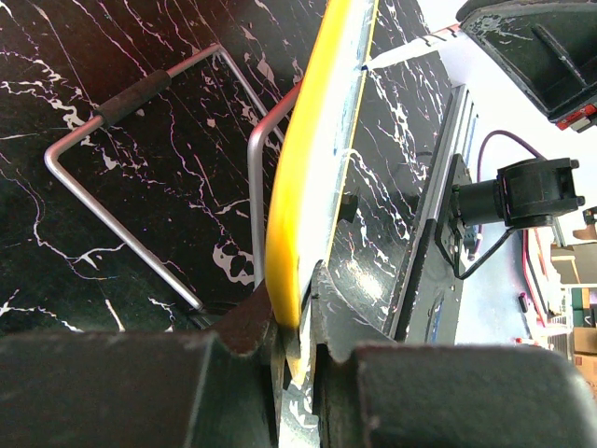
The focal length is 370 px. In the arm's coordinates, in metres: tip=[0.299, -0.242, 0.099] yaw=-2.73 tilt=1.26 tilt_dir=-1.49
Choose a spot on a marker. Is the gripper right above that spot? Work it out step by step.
Marker: at (427, 44)
Where the gripper would land: (181, 287)
Offset right in the picture ≈ 0.076 m
Offset up in the picture ≈ 0.142 m
Picture right, in the arm's axes = (cos(yaw), sin(yaw)) = (cos(-2.73), sin(-2.73)) = (-0.916, -0.400)
Picture up, in the arm's axes = (-sin(yaw), cos(yaw)) = (0.400, -0.916)
Move = offset right × picture right + offset up × picture up = 0.076 × (-0.916, -0.400) + 0.142 × (0.400, -0.916) = (-0.013, -0.160) m
Goal = tip + move = (0.299, -0.242) + (-0.013, -0.160) = (0.286, -0.402) m
Length of the move = √((-0.013)² + (-0.160)²) = 0.161 m
Lined up (within 0.02 m)? 0.161 ≥ 0.02, so no
